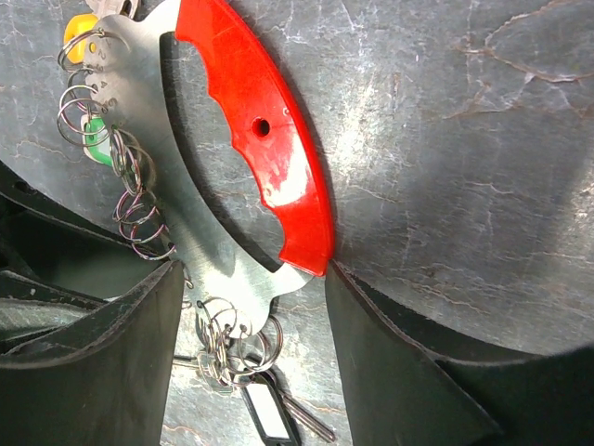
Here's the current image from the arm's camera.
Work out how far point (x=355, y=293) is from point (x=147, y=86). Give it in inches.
4.9 inches

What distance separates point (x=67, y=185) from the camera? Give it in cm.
22.1 centimeters

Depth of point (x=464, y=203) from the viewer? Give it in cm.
12.8 centimeters

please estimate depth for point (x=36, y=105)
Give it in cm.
21.6 centimeters

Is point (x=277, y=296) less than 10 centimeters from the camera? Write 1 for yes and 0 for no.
0

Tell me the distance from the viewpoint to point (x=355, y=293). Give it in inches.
4.4 inches

